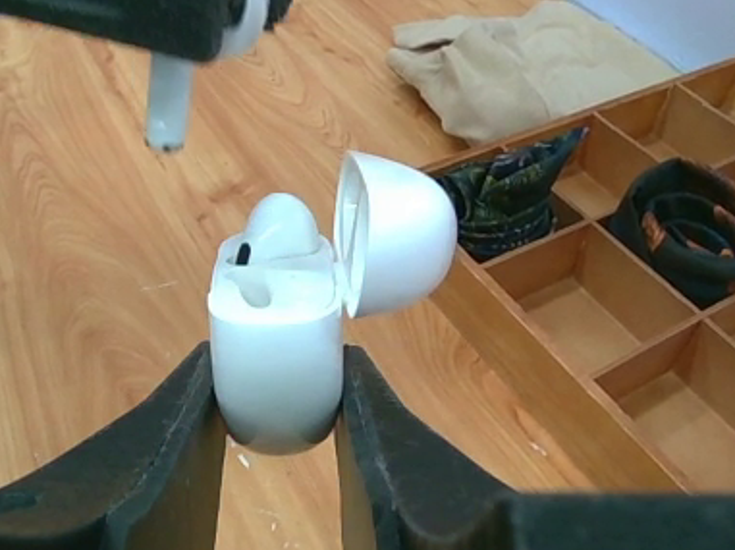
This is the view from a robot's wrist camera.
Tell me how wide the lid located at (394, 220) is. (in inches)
0.8in
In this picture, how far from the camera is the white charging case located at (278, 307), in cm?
10.8cm
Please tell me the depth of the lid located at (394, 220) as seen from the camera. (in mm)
108mm
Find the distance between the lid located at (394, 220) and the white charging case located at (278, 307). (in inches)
0.8in
